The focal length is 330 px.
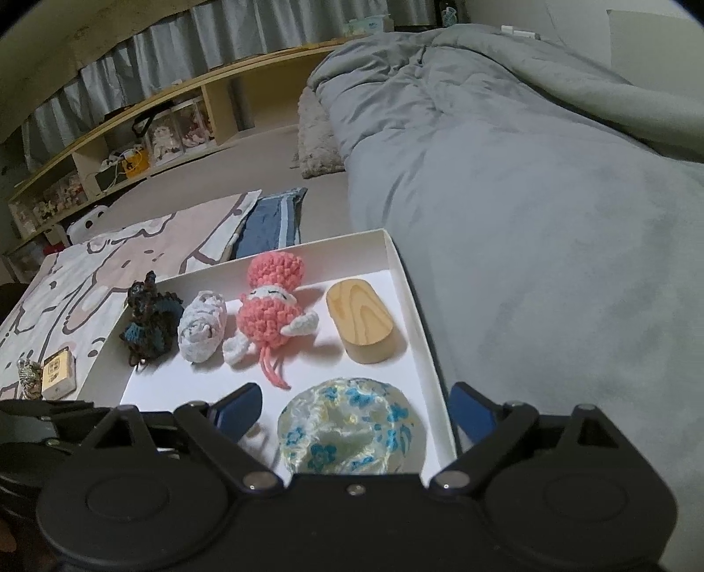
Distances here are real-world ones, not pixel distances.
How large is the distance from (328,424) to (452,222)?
6.46 inches

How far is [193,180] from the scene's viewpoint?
0.83m

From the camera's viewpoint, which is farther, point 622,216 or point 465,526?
point 622,216

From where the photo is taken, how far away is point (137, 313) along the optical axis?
0.28 m

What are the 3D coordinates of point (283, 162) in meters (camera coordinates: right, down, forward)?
(-0.205, -0.386, 0.807)

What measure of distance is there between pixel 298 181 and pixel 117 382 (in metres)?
0.56

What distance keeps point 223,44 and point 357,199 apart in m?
1.22

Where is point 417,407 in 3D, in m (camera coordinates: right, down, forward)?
(0.041, 0.071, 0.220)

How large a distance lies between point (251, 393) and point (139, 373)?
267mm

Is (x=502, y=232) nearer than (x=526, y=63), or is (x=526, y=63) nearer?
(x=502, y=232)

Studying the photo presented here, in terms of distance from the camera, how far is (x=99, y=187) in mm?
1051

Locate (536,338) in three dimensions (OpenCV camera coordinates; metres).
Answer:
(0.077, 0.014, 0.128)

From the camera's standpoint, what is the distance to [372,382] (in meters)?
0.21

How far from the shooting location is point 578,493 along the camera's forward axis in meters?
0.04

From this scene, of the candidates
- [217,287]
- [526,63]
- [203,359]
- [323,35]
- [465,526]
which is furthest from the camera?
[323,35]

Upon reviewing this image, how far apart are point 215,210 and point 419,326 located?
0.50m

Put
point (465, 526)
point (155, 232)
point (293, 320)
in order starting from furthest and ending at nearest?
point (155, 232), point (293, 320), point (465, 526)

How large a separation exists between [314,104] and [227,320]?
662 millimetres

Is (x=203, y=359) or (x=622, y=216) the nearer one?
(x=622, y=216)

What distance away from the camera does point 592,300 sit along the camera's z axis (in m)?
0.11

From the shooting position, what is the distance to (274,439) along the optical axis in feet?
0.72

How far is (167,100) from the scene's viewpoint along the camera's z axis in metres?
0.89

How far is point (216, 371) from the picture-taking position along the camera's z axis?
28.1cm
